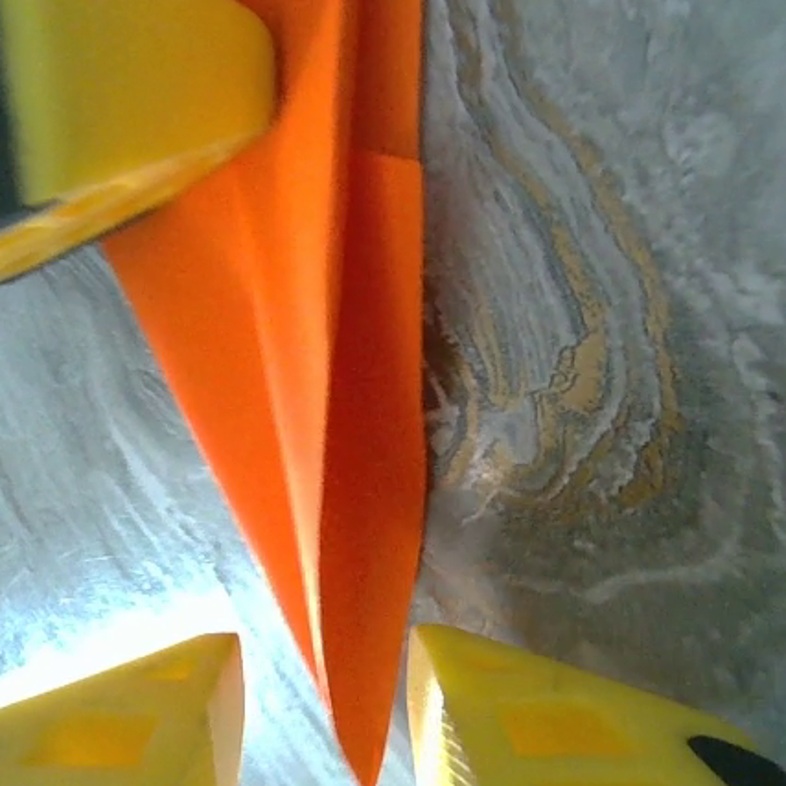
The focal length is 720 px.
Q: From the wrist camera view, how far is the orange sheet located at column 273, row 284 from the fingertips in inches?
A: 2.2 in
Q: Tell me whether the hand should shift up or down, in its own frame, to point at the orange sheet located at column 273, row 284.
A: up
